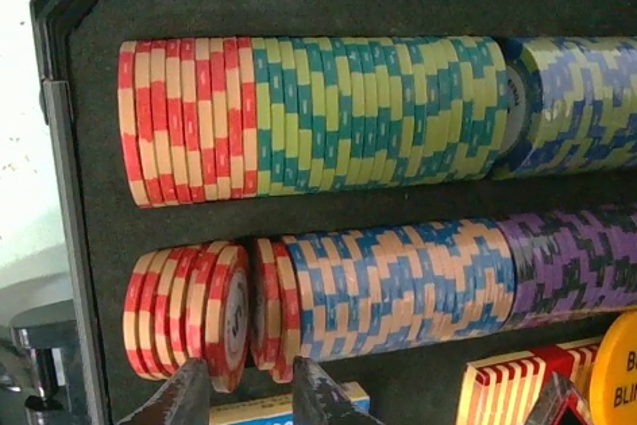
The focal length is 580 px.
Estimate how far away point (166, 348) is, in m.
0.153
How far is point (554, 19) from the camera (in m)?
0.160
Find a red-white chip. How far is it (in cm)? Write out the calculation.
Position in the image: (224, 312)
Edge pixels: (221, 392), (230, 246)
Span in the image = sqrt((230 - 221)^2 + (392 - 246)^2) = 146 px
Actual span: about 4.1 cm
Depth = focal length * actual span / span in the image = 580 * 4.1 / 146 = 16.3 cm
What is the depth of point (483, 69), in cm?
14.7
